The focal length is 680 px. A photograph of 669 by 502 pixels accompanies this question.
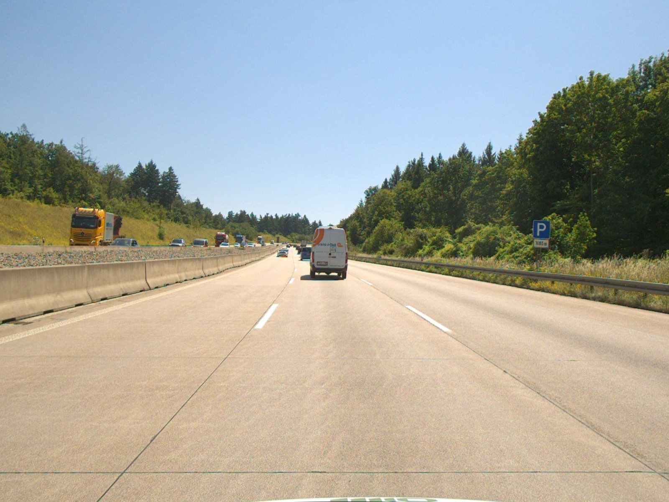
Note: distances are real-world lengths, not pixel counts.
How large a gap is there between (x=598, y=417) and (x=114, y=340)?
26.2ft

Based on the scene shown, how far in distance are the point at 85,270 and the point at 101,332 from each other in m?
6.74

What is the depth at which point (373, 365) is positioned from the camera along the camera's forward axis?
922 cm

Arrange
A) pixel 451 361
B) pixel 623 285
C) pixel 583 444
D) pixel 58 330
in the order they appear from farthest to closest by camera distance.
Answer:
pixel 623 285, pixel 58 330, pixel 451 361, pixel 583 444

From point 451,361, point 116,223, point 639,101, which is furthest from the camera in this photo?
point 116,223

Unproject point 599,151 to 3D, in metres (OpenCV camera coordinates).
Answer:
(25.40, -9.08, 64.08)

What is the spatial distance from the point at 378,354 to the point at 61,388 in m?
4.61

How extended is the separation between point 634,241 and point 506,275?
103 ft

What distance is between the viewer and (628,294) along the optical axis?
20246 millimetres

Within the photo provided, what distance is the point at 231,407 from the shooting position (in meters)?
6.66

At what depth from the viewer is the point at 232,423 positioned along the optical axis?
6056 millimetres

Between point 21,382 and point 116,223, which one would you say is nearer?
point 21,382

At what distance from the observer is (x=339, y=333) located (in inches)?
498

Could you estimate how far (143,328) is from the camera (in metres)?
13.2

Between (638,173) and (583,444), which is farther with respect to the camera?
(638,173)

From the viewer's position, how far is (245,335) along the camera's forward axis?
39.5 ft

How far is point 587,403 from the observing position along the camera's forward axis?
274 inches

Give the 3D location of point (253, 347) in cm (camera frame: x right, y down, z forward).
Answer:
(-129, 146, 1075)

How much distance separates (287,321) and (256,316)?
1.29 meters

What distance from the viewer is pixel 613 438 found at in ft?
18.2

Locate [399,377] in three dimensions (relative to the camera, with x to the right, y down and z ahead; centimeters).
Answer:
(80, 148, 835)

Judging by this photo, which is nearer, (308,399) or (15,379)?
(308,399)

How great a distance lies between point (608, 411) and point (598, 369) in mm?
2419
